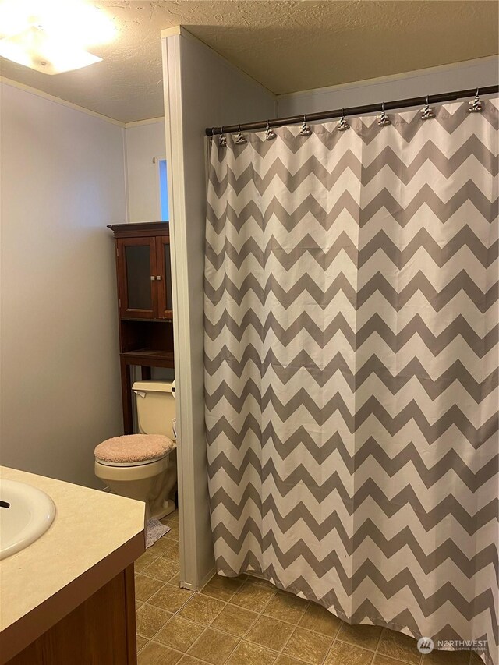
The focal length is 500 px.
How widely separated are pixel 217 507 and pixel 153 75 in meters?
2.01

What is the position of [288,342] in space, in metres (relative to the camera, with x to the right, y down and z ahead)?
(0.16, 0.04, 1.98)

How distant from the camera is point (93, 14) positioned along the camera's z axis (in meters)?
1.77

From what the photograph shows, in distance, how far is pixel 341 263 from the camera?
1846 mm

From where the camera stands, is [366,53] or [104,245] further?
[104,245]

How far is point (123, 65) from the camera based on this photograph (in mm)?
2223

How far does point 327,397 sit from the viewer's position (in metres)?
1.92

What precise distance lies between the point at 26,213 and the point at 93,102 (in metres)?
0.74

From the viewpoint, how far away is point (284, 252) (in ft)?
6.41

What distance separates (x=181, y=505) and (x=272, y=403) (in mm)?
622

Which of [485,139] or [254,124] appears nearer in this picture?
[485,139]

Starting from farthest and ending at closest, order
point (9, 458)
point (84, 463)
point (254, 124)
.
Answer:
point (84, 463) → point (9, 458) → point (254, 124)

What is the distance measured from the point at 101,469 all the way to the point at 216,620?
38.1 inches

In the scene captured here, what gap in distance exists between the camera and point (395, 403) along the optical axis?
5.97 feet

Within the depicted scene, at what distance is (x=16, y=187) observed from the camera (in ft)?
8.10

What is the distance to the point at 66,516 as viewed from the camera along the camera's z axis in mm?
1174

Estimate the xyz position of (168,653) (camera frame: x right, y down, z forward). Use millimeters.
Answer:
(-304, 1198, 1854)

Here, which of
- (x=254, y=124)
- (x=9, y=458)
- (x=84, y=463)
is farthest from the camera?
(x=84, y=463)

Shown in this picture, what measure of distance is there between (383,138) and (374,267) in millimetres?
452

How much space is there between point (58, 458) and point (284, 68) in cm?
232

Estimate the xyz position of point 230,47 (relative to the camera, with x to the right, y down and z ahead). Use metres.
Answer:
(-0.08, -1.19, 2.09)

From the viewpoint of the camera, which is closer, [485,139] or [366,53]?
[485,139]

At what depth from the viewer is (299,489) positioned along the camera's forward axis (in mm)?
2023
